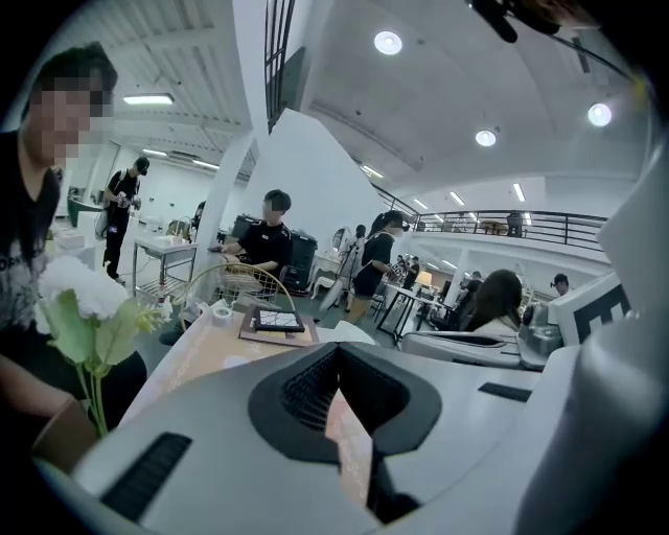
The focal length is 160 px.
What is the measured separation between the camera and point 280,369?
0.222 ft

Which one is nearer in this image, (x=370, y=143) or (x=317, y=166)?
(x=317, y=166)

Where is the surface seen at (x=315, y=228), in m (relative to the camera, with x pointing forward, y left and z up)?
(3.121, 0.422, 0.757)

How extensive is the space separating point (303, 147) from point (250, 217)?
188.4cm

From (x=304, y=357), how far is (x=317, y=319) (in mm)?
2158

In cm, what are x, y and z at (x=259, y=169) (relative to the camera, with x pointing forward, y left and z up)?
(253.7, 143.9, 181.3)

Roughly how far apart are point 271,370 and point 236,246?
1444mm

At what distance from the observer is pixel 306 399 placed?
0.07m

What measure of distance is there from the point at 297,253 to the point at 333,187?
5.453ft

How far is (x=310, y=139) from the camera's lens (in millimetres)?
2726

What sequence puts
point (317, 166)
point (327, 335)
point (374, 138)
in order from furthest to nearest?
1. point (374, 138)
2. point (317, 166)
3. point (327, 335)

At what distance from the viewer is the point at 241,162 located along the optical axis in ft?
6.28

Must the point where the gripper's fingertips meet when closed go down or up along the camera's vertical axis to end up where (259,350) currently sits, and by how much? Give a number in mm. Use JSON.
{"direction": "down", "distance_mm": 171}

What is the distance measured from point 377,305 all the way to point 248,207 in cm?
313.0

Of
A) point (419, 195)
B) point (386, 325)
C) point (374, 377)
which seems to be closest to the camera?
point (374, 377)

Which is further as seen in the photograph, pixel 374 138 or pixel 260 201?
pixel 374 138

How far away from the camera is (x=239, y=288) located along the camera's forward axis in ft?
3.40

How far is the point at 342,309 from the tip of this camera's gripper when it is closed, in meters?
2.71

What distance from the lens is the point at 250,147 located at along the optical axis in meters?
2.30

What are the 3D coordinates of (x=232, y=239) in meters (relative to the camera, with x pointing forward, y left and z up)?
(2.099, 1.549, 0.387)

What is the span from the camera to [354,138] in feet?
14.25

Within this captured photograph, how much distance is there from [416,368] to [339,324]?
0.43m

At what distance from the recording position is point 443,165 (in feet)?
14.22

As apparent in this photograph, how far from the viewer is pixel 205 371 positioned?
0.757 feet

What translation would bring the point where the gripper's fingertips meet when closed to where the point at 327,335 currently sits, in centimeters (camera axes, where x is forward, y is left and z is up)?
(43.1, 3.8, -20.2)

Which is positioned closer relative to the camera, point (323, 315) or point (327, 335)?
point (327, 335)

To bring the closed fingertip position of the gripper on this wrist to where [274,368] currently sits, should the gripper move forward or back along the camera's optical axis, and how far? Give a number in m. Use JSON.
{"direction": "back", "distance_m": 0.042}
